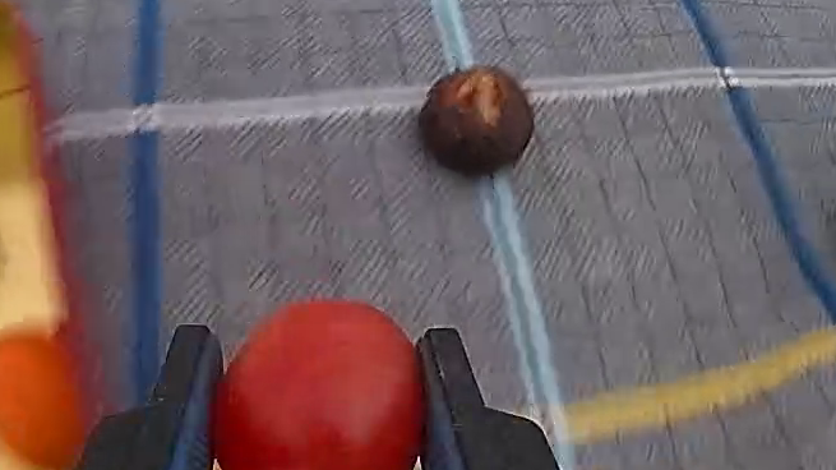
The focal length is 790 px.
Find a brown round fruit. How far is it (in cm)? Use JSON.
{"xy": [479, 118], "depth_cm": 22.5}
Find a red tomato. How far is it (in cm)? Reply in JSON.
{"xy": [319, 411], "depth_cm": 9.9}
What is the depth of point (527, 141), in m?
0.234
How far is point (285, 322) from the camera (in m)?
0.111
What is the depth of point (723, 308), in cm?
21.4
